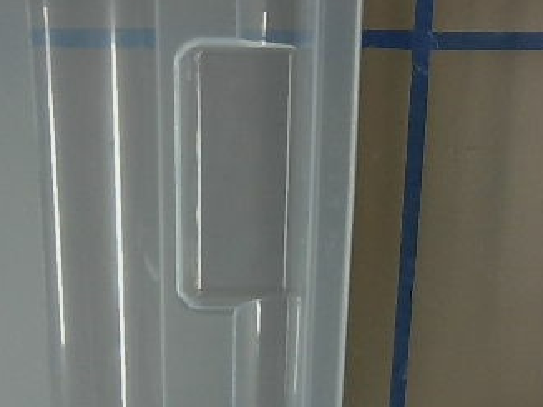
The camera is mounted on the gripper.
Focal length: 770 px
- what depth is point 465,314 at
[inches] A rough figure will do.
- 19 in
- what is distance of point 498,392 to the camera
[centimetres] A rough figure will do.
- 49 cm
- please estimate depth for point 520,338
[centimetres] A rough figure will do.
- 48 cm
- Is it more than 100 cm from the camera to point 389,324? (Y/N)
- N
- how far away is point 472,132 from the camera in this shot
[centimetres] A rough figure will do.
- 44 cm
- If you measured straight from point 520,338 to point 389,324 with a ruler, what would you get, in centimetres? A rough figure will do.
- 8 cm
